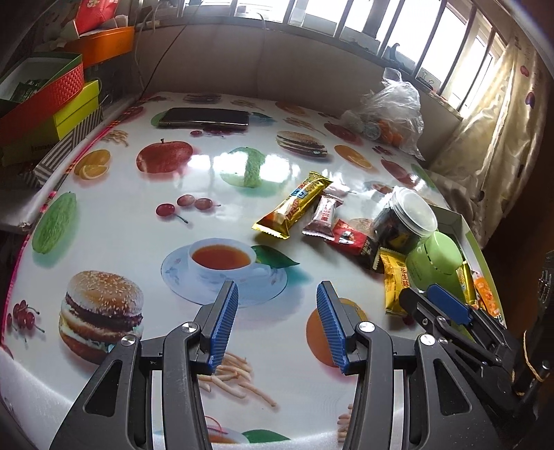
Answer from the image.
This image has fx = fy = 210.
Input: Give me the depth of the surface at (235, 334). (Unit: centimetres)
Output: 14.9
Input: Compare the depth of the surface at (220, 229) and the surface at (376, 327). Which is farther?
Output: surface at (220, 229)
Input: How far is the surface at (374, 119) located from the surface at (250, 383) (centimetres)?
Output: 56.4
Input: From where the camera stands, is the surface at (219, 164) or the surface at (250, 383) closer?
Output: surface at (250, 383)
